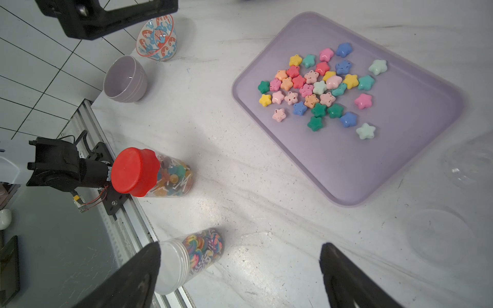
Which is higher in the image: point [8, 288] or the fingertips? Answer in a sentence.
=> In the image, the fingertips appear higher than point [8, 288].
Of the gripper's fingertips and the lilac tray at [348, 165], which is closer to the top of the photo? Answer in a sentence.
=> The lilac tray at [348, 165] is closer to the top edge than the gripper's fingertips.
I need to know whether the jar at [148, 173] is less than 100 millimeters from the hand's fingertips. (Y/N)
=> N
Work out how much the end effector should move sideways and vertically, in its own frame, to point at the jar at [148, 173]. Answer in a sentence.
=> Aligning the claw with the jar at [148, 173] in gripper coordinates takes 138 millimeters left and 51 millimeters down.
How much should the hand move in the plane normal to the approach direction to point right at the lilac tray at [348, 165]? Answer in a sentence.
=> Move the gripper 168 millimeters right and 47 millimeters down.
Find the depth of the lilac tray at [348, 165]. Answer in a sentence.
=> I'd say 269 millimeters.
